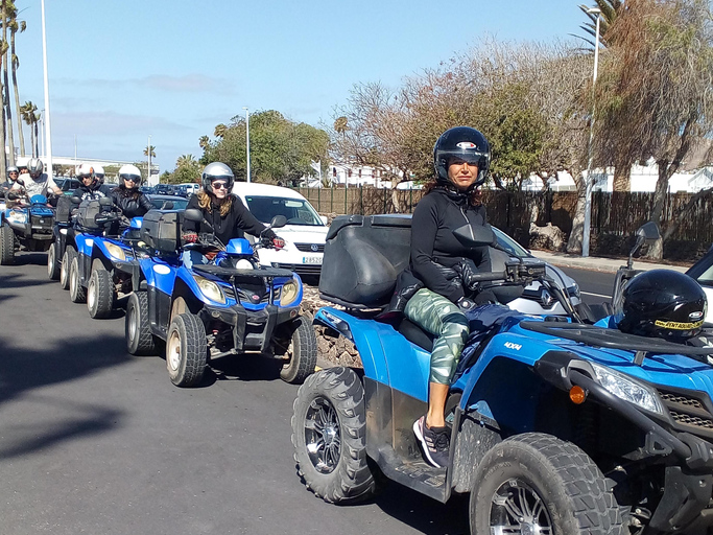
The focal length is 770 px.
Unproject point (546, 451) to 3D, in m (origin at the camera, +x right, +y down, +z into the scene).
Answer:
(0.79, 0.77, 3.22)

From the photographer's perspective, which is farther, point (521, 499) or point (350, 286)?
point (350, 286)

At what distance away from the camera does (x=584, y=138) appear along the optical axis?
25.3m

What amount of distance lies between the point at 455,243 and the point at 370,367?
2.93 feet

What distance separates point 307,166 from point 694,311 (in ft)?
193

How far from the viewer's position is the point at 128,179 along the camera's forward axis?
11702 mm

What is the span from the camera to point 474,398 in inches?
151

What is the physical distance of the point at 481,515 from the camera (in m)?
3.52

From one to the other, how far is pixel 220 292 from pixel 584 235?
19936mm

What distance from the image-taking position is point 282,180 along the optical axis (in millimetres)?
61138

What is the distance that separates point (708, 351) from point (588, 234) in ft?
74.7

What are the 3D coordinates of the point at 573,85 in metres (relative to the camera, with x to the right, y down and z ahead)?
(8.27, -6.94, 29.38)

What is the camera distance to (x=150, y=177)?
7919cm

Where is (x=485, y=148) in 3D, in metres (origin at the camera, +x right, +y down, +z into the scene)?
(0.77, -0.70, 4.57)

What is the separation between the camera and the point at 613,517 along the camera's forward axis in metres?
3.04

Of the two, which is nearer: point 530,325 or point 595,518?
point 595,518

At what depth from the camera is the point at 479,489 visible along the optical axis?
3536mm

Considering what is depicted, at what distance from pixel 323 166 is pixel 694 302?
53.4m

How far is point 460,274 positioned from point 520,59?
2916 centimetres

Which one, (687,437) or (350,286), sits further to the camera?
(350,286)

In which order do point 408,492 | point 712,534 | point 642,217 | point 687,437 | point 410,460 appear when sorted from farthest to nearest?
point 642,217 → point 408,492 → point 410,460 → point 712,534 → point 687,437

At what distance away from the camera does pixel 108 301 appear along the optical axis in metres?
10.7

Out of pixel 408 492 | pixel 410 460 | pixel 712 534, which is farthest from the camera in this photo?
pixel 408 492
